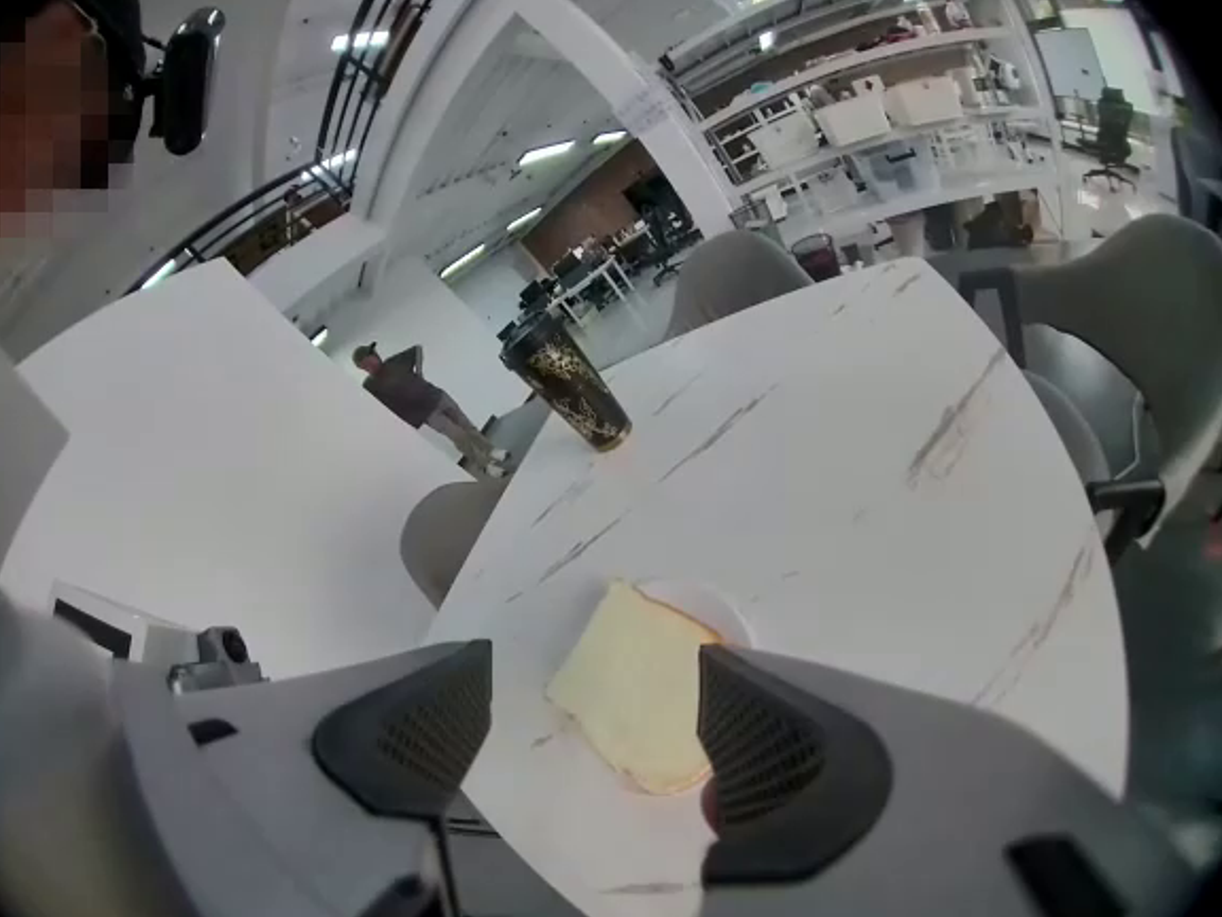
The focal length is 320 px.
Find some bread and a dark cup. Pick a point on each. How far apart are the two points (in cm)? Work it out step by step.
Bread: at (631, 676), depth ≈ 22.3 cm
Dark cup: at (542, 351), depth ≈ 33.7 cm
Offset across the image ≈ 31.0 cm
Depth offset = 33.7 - 22.3 = 11.4 cm
Straight-line distance = sqrt(offset across the image^2 + depth offset^2) = sqrt(31.0^2 + 11.4^2) = 33.0 cm
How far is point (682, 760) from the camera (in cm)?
16.2
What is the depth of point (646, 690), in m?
0.208
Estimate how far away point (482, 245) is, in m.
3.977
